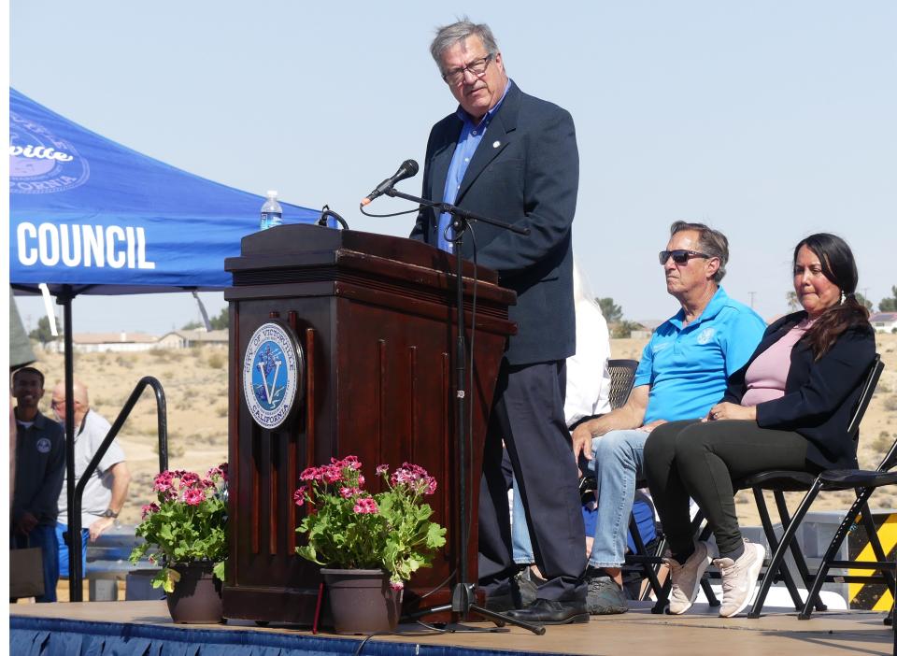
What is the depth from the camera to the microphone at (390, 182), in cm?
837.4
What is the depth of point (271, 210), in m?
12.276
